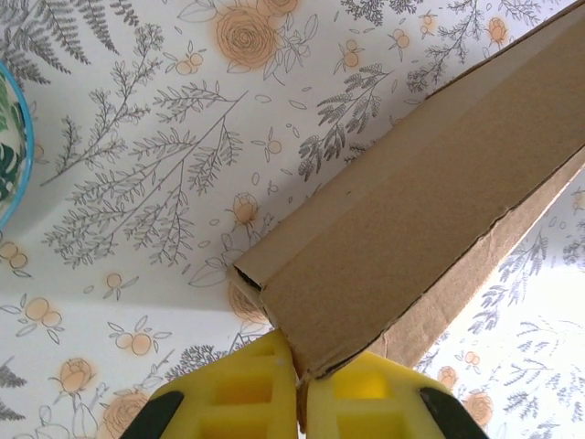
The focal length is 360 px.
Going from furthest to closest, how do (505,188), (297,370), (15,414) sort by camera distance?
(15,414) → (505,188) → (297,370)

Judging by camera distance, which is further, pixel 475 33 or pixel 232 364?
pixel 475 33

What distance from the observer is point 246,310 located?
23.4 centimetres

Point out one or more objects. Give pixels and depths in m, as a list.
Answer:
- box (430, 210): 0.099 m

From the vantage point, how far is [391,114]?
26.8 cm

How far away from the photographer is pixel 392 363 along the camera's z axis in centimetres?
7.2

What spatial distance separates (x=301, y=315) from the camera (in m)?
0.086

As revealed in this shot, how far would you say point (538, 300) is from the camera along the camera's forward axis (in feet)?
0.970

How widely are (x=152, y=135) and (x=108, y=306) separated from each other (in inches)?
4.27

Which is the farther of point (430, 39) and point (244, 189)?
point (430, 39)

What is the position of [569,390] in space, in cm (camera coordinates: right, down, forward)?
(23.3, 14.5, 30.0)

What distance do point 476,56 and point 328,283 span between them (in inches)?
11.28

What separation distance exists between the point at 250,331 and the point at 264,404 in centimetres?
18.0

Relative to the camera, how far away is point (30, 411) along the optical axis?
20.1 cm

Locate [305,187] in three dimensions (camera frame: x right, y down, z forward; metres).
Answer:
(0.007, -0.022, 0.248)

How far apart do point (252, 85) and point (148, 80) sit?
6.7 cm

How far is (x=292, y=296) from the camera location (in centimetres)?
9.3

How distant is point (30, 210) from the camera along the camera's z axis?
0.205 metres
